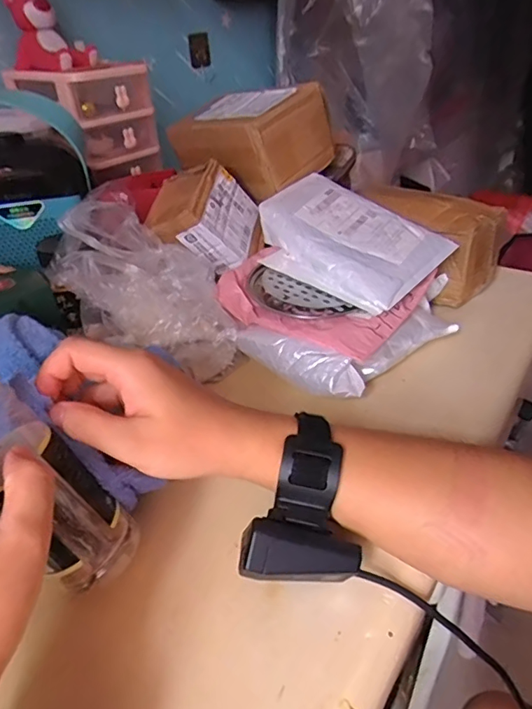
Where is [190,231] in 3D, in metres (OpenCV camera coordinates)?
(-0.080, -0.131, 0.525)

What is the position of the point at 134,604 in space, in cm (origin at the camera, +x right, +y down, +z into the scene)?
(-8.4, 16.0, 31.5)

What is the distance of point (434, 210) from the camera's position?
0.576m

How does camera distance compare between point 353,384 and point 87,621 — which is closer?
point 87,621

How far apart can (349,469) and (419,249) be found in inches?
11.48

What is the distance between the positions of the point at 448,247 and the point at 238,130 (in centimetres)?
26.2

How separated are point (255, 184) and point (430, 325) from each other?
0.865 feet

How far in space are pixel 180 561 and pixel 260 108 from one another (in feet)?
1.619

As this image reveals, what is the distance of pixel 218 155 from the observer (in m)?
0.595

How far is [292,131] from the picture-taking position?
0.557 metres

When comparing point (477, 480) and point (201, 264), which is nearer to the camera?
point (477, 480)

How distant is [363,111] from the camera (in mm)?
916

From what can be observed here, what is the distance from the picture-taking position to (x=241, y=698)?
0.265 meters

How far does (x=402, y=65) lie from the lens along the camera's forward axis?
2.587 feet

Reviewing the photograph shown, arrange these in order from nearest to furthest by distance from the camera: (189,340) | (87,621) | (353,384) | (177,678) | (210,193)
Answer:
(177,678) < (87,621) < (353,384) < (189,340) < (210,193)

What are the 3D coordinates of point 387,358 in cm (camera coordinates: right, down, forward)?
(11.4, 0.4, 46.2)

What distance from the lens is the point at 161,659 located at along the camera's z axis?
28.7 centimetres

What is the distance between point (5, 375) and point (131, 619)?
207 mm

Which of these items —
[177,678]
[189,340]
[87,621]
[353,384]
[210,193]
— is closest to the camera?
[177,678]

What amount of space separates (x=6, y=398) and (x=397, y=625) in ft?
0.866

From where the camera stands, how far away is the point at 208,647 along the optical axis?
0.949 ft

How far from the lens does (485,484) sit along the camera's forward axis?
0.972 feet

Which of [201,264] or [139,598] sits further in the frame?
[201,264]
